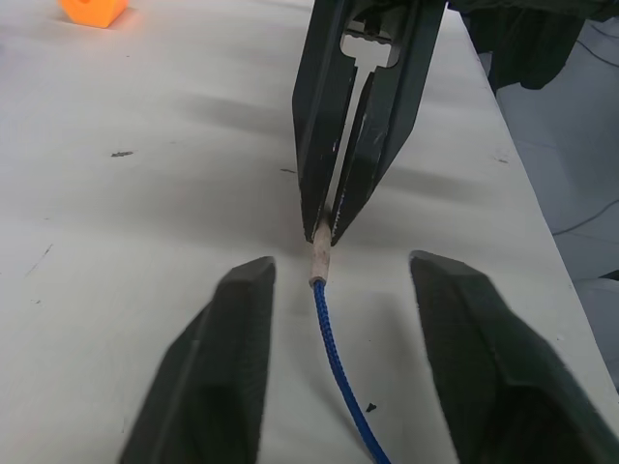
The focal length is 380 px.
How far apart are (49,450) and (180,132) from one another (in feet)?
0.372

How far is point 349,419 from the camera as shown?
0.308ft

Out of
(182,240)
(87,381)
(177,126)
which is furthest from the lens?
(177,126)

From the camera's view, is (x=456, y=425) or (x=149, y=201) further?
(x=149, y=201)

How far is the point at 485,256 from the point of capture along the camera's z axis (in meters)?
0.133

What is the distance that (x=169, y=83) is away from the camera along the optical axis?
6.93 inches

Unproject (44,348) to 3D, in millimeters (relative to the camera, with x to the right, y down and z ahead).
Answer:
(-67, 30, 95)

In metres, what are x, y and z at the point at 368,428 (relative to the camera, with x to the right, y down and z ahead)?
(0.014, 0.047, 0.091)

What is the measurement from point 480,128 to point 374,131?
107mm

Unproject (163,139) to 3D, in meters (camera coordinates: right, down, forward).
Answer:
(-0.058, -0.036, 0.151)

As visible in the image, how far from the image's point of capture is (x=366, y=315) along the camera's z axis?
4.33 inches

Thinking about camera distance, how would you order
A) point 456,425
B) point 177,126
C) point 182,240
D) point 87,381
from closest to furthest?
point 456,425 < point 87,381 < point 182,240 < point 177,126

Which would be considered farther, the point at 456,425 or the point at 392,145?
the point at 392,145

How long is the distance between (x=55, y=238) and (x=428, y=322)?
11.0 cm

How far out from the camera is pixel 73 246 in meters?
0.115

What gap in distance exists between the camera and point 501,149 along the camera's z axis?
177mm

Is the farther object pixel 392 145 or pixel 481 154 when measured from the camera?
pixel 481 154

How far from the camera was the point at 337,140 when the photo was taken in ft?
0.350

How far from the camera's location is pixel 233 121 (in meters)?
0.163

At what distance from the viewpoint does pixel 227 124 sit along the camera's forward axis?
16.1 centimetres

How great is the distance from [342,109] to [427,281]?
0.052m

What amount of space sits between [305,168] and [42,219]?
8.5cm

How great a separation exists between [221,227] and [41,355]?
59mm
